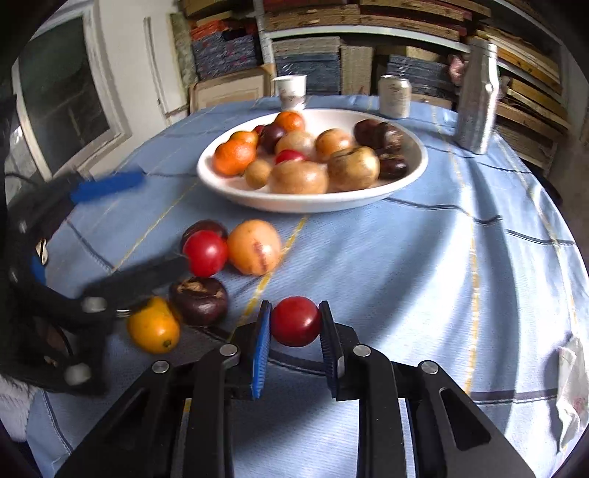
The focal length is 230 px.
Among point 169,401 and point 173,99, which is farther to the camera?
point 173,99

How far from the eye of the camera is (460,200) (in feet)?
0.61

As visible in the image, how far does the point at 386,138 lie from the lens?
0.21 m

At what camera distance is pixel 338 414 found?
3.46 inches

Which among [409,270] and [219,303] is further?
[409,270]

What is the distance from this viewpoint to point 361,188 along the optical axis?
17.8cm

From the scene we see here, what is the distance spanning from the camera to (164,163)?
334mm

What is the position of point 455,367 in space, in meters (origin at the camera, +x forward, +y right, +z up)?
(0.095, 0.093, -0.068)

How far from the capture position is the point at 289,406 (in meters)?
0.10

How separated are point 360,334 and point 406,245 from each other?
81 mm

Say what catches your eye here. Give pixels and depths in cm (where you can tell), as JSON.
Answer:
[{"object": "small red fruit", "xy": [296, 321], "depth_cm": 10.4}, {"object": "paper cup", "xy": [291, 92], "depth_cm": 40.0}, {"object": "silver bottle", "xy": [476, 99]}, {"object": "crumpled white wrapper", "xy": [572, 389]}, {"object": "yellow-orange fruit", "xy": [153, 325], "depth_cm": 10.7}, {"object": "pale orange fruit", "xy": [254, 247], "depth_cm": 14.4}]

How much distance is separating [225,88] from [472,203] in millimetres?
1477

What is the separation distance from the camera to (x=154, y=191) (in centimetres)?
27.2

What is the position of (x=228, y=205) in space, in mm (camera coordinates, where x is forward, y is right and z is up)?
(217, -68, 45)

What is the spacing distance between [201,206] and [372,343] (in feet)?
0.67

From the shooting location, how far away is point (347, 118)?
0.965 feet

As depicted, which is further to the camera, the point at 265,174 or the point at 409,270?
the point at 265,174

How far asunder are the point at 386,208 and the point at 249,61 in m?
1.50
